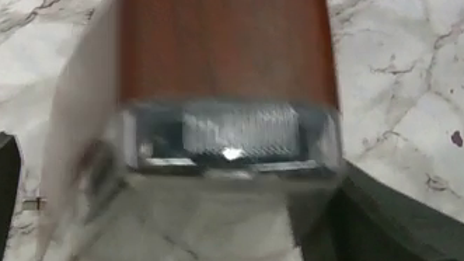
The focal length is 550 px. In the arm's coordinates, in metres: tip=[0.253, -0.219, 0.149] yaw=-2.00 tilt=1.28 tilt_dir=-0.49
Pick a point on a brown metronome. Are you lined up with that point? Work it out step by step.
Brown metronome: at (194, 128)
Where the gripper would land if lowered vertically: (153, 152)
Offset right in the picture ≈ -0.005 m (as if seen from straight overhead; perspective puts the point's pixel right of the landing spot)
Offset up in the picture ≈ -0.014 m (as if seen from straight overhead; perspective puts the point's pixel above the landing spot)
Picture right, in the arm's axes = (cos(yaw), sin(yaw)) = (cos(-2.00), sin(-2.00)) = (-0.416, -0.909)
Picture up, in the arm's axes = (-sin(yaw), cos(yaw)) = (0.909, -0.416)
Move = offset right * picture right + offset up * picture up = -0.005 * (-0.416, -0.909) + (-0.014) * (0.909, -0.416) = (-0.011, 0.010) m
Target = tip + move = (0.253, -0.219) + (-0.011, 0.010) = (0.242, -0.209) m
Distance to move = sqrt((-0.011)^2 + 0.010^2) = 0.015 m
Lined up (within 0.02 m)? 0.015 < 0.02, so yes
